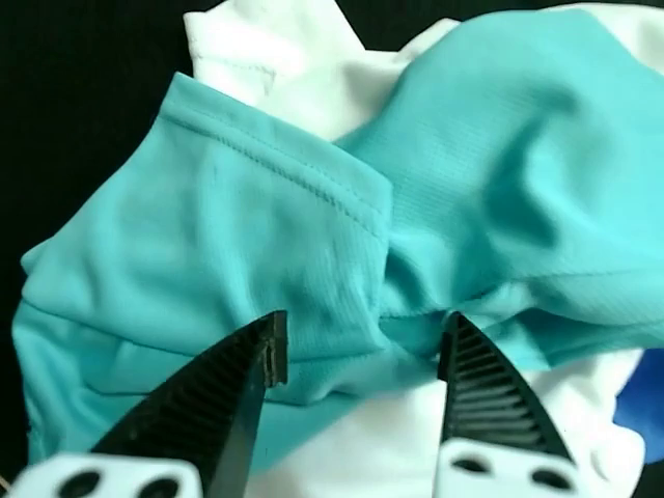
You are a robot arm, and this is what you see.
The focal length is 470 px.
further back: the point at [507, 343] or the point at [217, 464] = point at [507, 343]
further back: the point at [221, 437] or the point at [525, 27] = point at [525, 27]
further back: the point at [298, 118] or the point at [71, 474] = point at [298, 118]
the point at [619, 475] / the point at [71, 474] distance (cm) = 17.2
